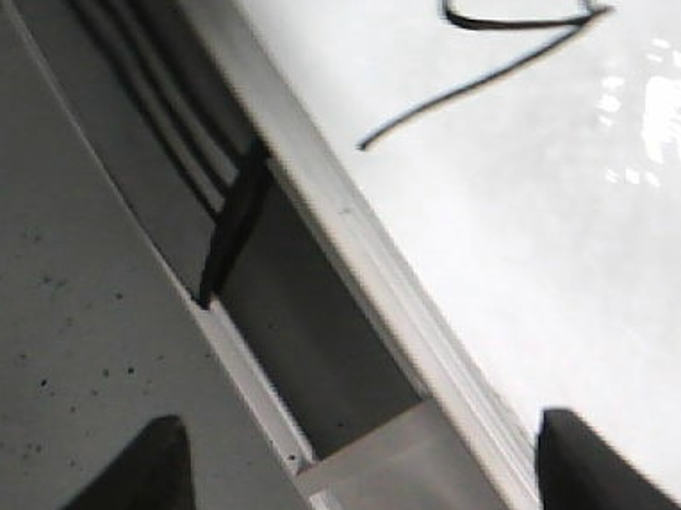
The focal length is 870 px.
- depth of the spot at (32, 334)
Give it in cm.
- Maybe 108 centimetres.
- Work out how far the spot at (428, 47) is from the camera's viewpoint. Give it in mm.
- The spot at (428, 47) sits about 298 millimetres away.
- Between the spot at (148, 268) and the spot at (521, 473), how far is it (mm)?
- Best guess: 902 millimetres.
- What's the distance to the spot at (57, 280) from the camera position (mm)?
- I'd say 1114 millimetres.
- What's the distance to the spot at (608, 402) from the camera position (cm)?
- Somewhere near 29 centimetres.
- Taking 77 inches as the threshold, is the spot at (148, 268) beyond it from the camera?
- nope
